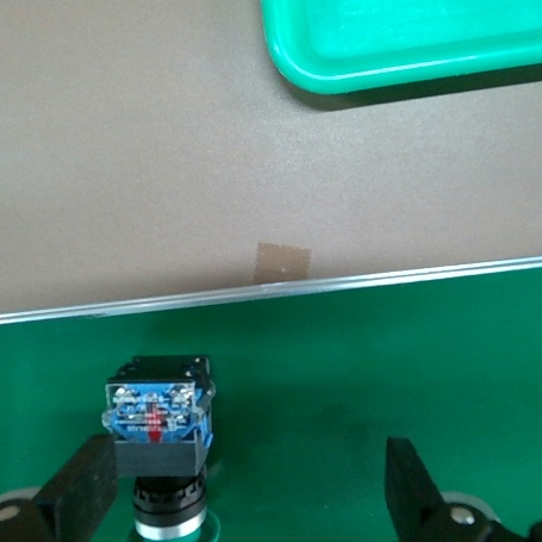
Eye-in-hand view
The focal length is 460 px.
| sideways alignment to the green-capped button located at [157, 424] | 3.6 cm to the left |
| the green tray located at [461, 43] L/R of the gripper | right |
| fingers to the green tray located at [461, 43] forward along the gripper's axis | 8.3 cm |
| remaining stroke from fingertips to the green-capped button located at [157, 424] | 0.6 cm |
